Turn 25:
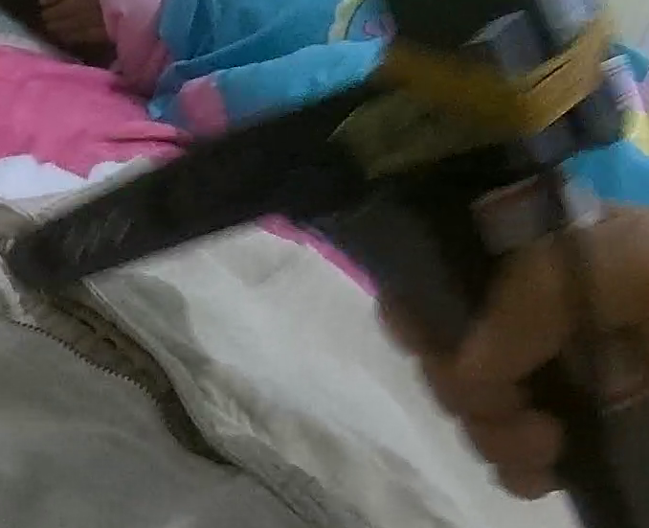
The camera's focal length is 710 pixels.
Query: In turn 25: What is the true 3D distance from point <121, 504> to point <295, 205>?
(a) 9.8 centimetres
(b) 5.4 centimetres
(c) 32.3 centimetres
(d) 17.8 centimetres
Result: a
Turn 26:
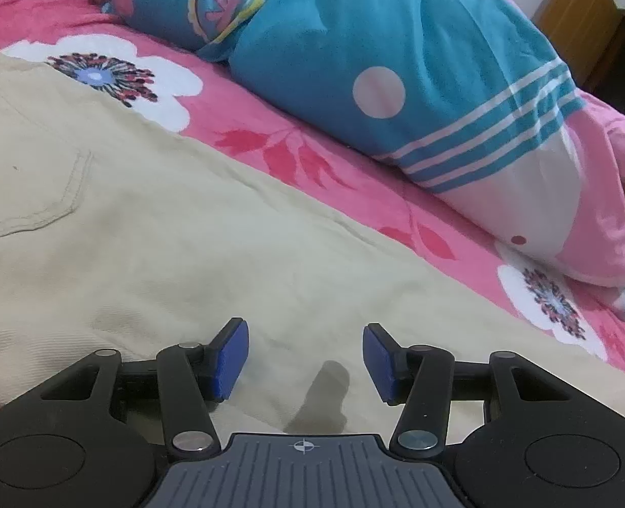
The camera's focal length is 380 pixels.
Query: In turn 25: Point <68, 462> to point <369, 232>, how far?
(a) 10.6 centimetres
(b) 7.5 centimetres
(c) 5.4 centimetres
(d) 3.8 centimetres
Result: a
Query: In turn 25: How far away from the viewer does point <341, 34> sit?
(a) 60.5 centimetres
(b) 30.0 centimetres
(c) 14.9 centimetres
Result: a
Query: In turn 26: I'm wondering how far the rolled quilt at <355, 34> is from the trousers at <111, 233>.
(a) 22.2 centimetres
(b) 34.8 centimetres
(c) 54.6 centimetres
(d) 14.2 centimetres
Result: b
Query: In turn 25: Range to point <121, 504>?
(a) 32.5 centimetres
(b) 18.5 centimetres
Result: b
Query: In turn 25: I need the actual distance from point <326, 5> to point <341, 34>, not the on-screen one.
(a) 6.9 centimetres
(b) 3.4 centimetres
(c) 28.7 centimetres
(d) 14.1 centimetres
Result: b
